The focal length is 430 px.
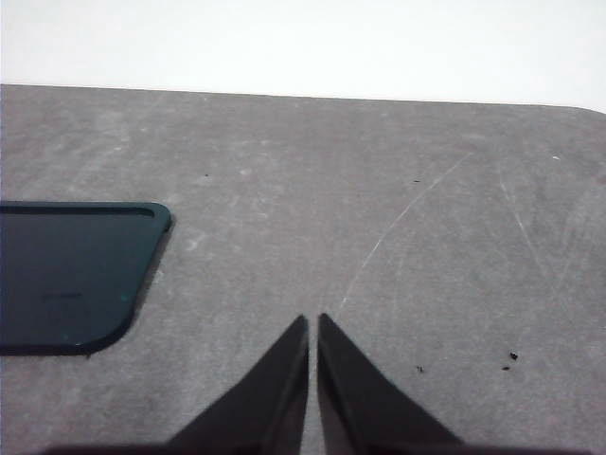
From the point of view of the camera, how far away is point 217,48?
636mm

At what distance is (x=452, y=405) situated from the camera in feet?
0.77

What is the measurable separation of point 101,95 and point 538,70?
66.1 cm

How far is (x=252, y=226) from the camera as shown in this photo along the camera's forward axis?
1.220 ft

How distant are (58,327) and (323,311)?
16.4 cm

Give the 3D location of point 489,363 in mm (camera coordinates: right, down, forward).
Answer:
(108, 83, 260)

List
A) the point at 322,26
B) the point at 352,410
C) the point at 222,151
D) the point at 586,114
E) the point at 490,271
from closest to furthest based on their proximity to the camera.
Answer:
the point at 352,410 < the point at 490,271 < the point at 222,151 < the point at 322,26 < the point at 586,114

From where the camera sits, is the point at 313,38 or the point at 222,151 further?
the point at 313,38

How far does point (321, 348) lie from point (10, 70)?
2.498ft

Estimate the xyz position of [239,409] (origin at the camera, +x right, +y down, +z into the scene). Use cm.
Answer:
(-1.3, 3.2, 7.6)

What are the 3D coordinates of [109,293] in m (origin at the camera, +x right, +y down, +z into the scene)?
(-0.135, 0.045, 0.288)

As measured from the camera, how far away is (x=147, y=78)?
0.66 meters

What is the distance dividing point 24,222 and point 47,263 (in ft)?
0.23

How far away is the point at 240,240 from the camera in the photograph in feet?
1.16

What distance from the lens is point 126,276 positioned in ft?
0.99

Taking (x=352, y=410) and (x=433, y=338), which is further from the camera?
(x=433, y=338)

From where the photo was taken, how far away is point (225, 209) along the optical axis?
39.1cm

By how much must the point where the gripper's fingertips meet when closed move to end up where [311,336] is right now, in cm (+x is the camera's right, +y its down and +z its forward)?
(-0.1, 4.0, 14.7)

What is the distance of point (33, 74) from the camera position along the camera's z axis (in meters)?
0.65

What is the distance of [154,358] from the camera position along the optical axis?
0.823 ft

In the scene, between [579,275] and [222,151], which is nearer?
[579,275]

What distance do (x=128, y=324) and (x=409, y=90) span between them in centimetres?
55.8

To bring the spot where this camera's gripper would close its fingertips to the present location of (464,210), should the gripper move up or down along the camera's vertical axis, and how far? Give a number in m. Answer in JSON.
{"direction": "up", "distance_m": 0.044}

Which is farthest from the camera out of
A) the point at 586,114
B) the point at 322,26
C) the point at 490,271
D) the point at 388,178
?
the point at 586,114

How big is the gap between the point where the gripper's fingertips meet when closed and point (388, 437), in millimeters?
57

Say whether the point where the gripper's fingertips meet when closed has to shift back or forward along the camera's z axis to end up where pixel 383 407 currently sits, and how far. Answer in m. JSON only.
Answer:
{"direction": "back", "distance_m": 0.048}

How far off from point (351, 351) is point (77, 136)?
522mm
